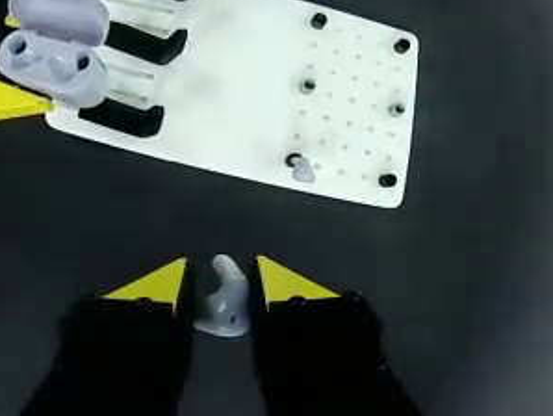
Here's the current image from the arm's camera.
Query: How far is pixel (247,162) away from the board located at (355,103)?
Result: 101 mm
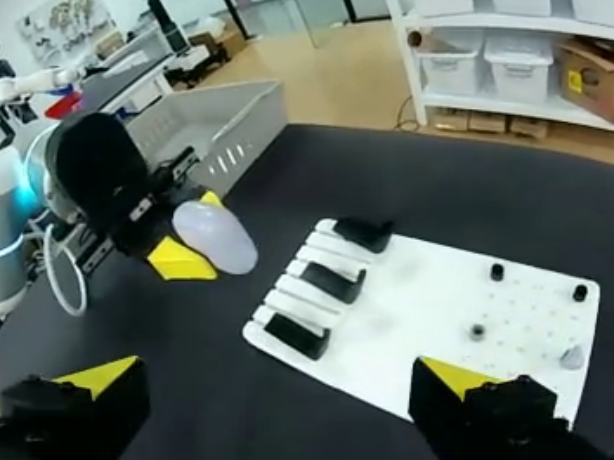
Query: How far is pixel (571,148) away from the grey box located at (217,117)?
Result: 1505 mm
